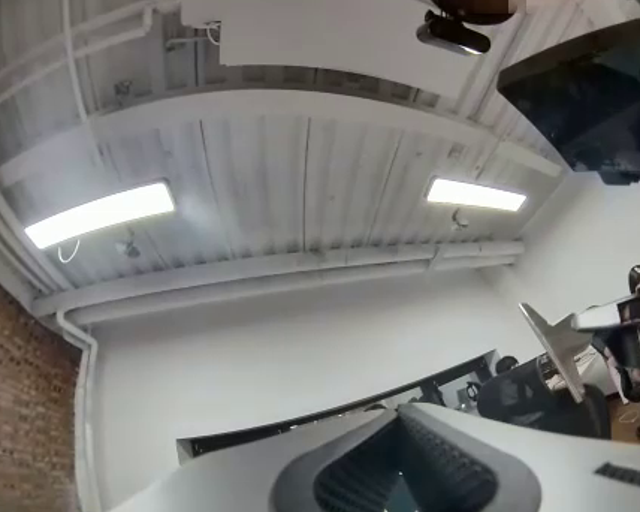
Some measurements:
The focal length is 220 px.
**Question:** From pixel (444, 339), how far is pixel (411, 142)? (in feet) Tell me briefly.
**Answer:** The estimated distance from pixel (411, 142) to pixel (444, 339) is 6.3 ft.

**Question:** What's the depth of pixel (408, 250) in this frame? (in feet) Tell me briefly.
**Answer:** Pixel (408, 250) sits 6.4 ft from the camera.

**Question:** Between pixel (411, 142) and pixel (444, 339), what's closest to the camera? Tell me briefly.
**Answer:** Depth-wise, of pixel (411, 142) and pixel (444, 339), the nearer is pixel (411, 142).

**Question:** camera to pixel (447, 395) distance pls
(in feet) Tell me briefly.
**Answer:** From where the picture was taken, pixel (447, 395) is about 5.8 ft away.

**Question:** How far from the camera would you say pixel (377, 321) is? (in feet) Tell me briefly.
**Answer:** Pixel (377, 321) appears at a camera distance of 7.1 ft.

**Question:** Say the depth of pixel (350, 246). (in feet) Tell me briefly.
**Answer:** The distance from the camera to pixel (350, 246) is 8.0 ft.

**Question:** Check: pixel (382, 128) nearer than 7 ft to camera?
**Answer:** yes

